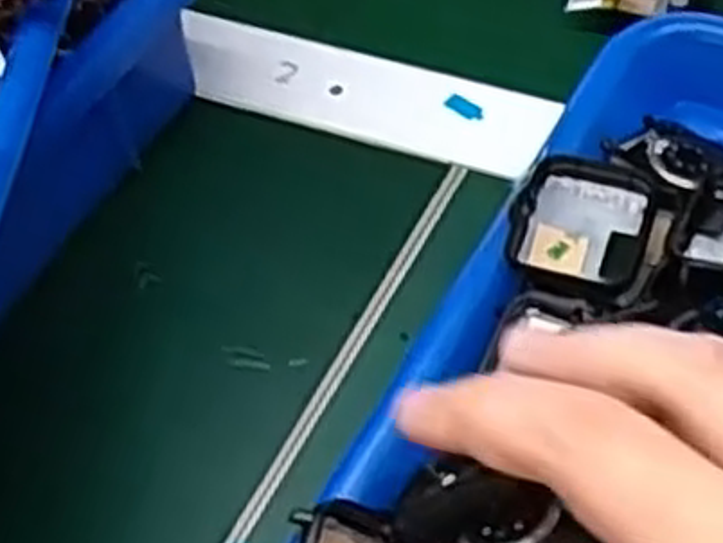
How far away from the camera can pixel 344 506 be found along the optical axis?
29.7cm

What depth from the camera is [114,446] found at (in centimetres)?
44.0

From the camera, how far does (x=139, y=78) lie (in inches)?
16.38

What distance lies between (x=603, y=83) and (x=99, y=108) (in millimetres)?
155

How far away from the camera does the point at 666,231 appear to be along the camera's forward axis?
340 millimetres

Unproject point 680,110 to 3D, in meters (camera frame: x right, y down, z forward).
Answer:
(0.104, -0.052, 0.398)

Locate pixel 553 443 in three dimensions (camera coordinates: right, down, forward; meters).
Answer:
(0.031, 0.028, 0.206)

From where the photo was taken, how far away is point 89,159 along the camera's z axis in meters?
0.406

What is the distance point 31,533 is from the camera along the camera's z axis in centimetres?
42.5

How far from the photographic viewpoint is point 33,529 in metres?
0.426

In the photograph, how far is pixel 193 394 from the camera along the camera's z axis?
0.455 metres

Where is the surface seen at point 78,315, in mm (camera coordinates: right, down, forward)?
(-87, 13, 417)

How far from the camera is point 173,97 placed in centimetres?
44.6
